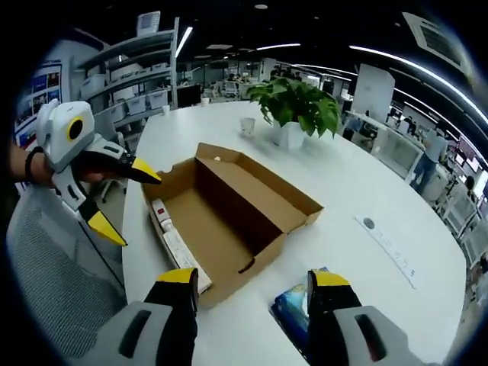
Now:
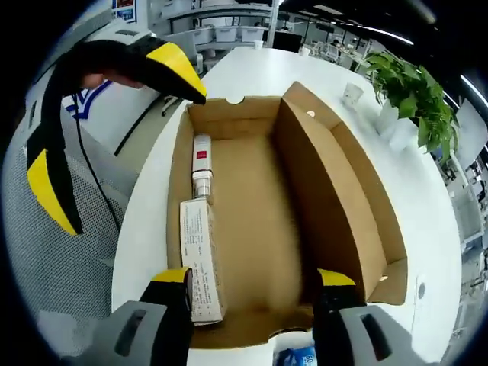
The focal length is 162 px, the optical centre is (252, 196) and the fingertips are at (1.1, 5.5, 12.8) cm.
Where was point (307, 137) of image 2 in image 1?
[218, 177]
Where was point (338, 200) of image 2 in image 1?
[250, 204]
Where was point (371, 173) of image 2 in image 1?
[271, 175]
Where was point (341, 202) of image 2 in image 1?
[253, 205]
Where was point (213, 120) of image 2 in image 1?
[159, 188]
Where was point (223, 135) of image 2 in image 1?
[168, 195]
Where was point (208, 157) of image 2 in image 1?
[165, 211]
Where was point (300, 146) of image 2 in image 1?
[216, 183]
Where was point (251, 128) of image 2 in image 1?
[183, 185]
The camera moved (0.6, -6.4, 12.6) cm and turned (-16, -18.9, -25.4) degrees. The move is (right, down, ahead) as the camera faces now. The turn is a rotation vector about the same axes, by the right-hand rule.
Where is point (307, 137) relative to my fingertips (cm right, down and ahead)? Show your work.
In image 1: (218, 177)
Lens distortion: too large to triangulate
Depth by eye ≈ 17.9 cm
Right of the camera ≈ 6.7 cm
Down from the camera ≈ -7.2 cm
Offset = (right, down, depth) - fingertips = (6.7, -7.2, 17.9) - (1.1, 5.5, 12.8) = (5.6, -12.7, 5.1) cm
Would the fingertips close on that exact spot? no
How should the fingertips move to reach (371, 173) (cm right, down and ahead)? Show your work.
In image 1: (271, 175)
Lens distortion: too large to triangulate
Depth by eye ≈ 22.9 cm
Right of the camera ≈ 21.3 cm
Down from the camera ≈ -4.1 cm
Offset = (right, down, depth) - fingertips = (21.3, -4.1, 22.9) - (1.1, 5.5, 12.8) = (20.2, -9.6, 10.1) cm
Would the fingertips close on that exact spot? no
